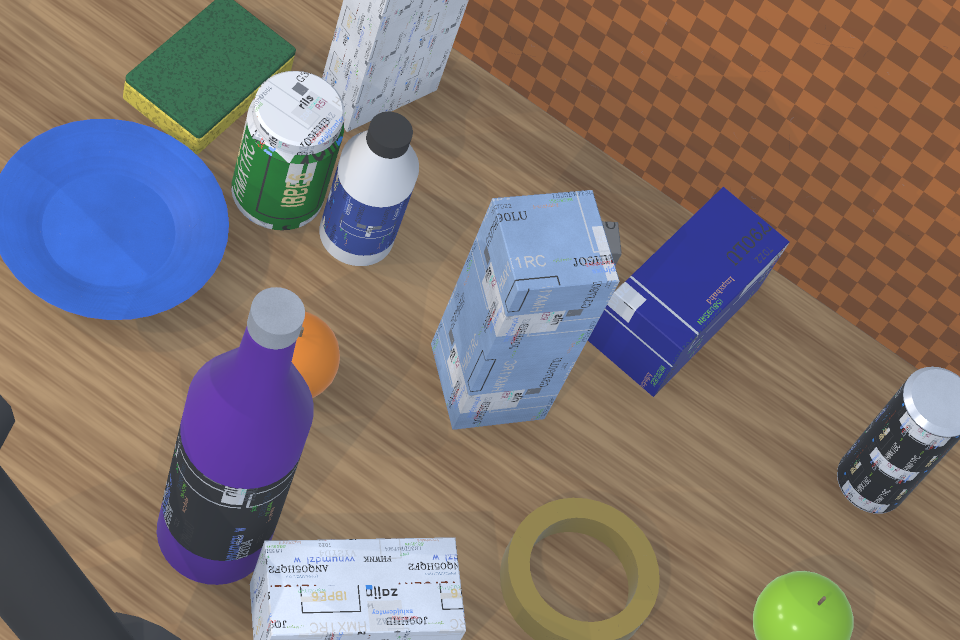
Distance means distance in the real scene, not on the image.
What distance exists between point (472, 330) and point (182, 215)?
24.3 centimetres

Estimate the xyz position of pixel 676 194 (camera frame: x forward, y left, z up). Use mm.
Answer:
(2212, -197, 126)

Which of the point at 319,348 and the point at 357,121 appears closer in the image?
the point at 319,348

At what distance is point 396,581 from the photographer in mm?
1401

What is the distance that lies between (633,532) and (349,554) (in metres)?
0.218

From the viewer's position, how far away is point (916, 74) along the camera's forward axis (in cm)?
191.2

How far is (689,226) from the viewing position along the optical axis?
1589mm

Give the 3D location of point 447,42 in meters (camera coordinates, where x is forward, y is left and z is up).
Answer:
(1.629, 0.024, 0.205)

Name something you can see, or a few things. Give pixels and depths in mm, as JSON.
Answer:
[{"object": "bottle", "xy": [370, 191], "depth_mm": 1513}, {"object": "plate", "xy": [111, 219], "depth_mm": 1564}]

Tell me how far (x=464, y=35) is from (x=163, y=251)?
2.426ft

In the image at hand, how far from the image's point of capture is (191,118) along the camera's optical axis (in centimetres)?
159.2

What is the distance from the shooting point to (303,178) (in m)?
1.532

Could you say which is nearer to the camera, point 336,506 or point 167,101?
point 336,506

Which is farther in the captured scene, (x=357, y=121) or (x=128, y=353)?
(x=357, y=121)

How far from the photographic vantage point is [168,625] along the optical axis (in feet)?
4.691

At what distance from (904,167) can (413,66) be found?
1.884 feet

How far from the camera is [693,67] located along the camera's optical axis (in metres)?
2.068

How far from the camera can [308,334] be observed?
1.491 m
